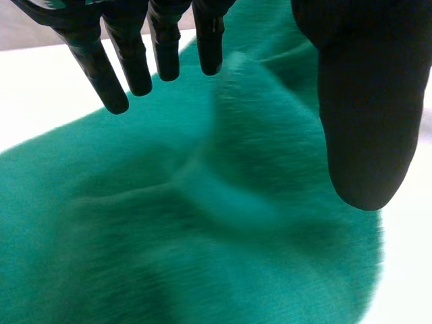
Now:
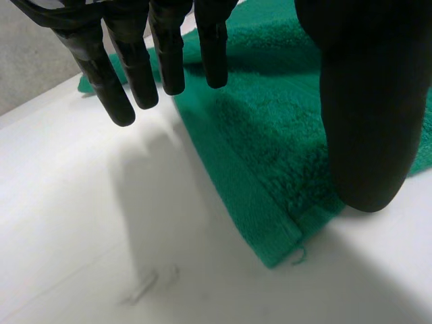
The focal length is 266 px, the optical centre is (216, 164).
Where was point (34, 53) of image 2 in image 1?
out of view
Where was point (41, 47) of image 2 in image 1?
out of view
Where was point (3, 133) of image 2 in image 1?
out of view
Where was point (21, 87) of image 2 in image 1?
out of view
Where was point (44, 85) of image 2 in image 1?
out of view
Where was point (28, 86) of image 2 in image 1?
out of view
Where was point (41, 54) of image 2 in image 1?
out of view
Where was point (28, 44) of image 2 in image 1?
out of view
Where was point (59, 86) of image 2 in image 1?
out of view
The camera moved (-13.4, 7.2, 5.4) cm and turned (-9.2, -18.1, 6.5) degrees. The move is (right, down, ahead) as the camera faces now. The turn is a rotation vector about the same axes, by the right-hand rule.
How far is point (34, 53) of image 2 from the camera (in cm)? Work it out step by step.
In image 1: out of view, so can't triangulate
Depth by eye ≈ 50.9 cm
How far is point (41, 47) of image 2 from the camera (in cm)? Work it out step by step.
In image 1: out of view, so can't triangulate
Depth by eye ≈ 50.9 cm
